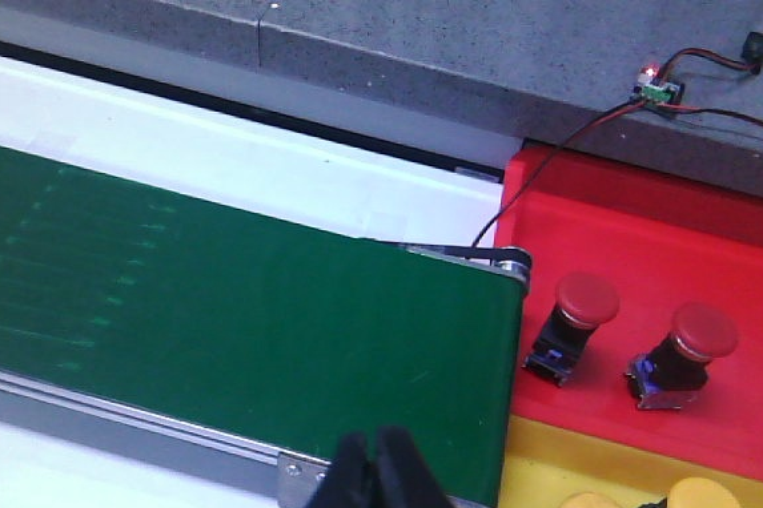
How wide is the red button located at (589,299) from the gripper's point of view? 3.6 centimetres
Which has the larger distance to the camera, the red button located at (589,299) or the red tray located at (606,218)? the red tray
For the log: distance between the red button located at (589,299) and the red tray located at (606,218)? 18.0 centimetres
